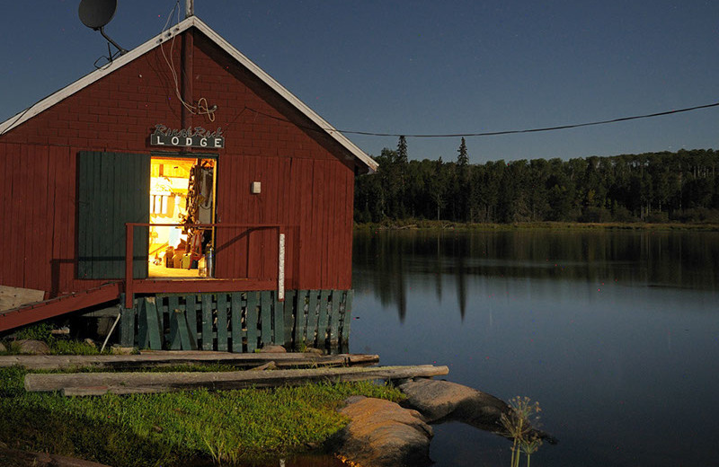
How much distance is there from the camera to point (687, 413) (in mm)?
11703

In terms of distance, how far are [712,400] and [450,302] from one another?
43.4 feet

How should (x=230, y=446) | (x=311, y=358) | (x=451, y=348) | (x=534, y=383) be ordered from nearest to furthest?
(x=230, y=446) < (x=311, y=358) < (x=534, y=383) < (x=451, y=348)

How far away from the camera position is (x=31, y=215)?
1292 centimetres

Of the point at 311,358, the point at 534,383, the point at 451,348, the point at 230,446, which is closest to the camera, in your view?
the point at 230,446

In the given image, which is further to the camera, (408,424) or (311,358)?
(311,358)

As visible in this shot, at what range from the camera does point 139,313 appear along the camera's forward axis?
12562 millimetres

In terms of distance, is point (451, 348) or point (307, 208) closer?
point (307, 208)

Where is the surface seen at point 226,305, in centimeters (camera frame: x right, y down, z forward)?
(-267, 145, 1321)

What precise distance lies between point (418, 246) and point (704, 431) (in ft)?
161

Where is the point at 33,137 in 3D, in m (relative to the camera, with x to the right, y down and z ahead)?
(-6.35, -1.87, 12.85)

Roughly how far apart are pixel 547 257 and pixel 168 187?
116 feet

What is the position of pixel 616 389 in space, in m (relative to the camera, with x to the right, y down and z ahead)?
(5.20, 3.15, 13.32)

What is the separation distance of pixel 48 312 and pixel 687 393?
40.0 ft

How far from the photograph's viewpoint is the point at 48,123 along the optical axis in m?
12.9

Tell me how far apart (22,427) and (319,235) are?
8.53 meters

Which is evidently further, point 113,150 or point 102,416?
point 113,150

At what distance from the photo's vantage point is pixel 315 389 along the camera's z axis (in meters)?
10.1

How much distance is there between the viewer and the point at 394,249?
5488cm

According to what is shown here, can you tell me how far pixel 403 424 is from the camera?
8.65 meters

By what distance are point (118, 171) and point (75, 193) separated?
0.94 metres

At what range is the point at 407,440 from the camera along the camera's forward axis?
26.5 ft

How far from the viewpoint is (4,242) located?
1284 cm
